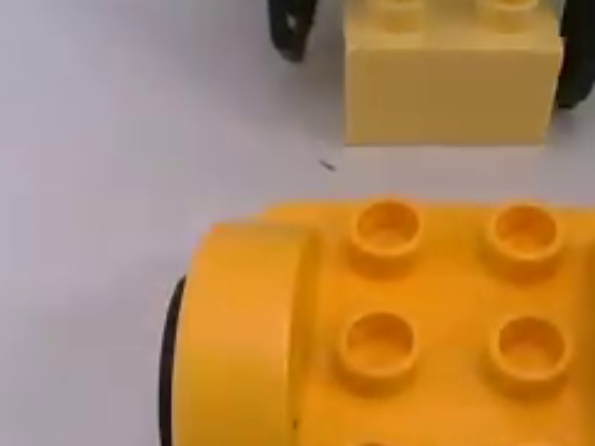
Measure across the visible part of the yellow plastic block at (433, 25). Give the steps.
Actual size: about 3.1 cm
Opposite edges: (344, 25), (557, 25)
Apparent size = 557 - 344 = 213 px
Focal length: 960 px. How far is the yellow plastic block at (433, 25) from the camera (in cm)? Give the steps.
Distance = focal length * actual size / apparent size = 960 * 3.1 / 213 = 14.0 cm
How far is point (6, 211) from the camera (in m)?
0.14
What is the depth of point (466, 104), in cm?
14.4
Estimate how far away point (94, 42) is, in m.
0.16
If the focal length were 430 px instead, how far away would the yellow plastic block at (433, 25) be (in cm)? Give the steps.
Distance = focal length * actual size / apparent size = 430 * 3.1 / 213 = 6.3 cm
